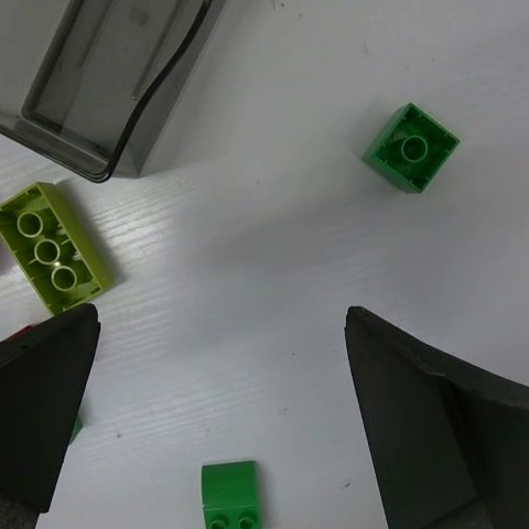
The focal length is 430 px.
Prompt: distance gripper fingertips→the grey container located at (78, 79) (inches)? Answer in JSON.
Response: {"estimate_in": 6}

